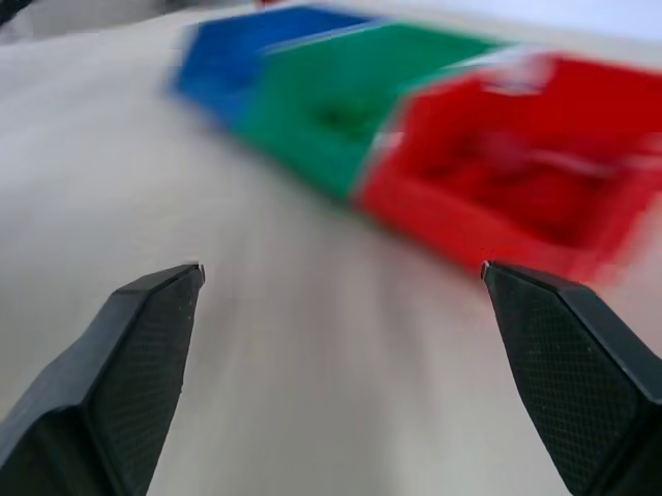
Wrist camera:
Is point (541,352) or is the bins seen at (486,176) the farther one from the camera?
The bins seen at (486,176)
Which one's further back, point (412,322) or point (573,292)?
Point (412,322)
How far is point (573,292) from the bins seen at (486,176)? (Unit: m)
Roughly 0.184 m
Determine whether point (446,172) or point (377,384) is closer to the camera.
Point (377,384)
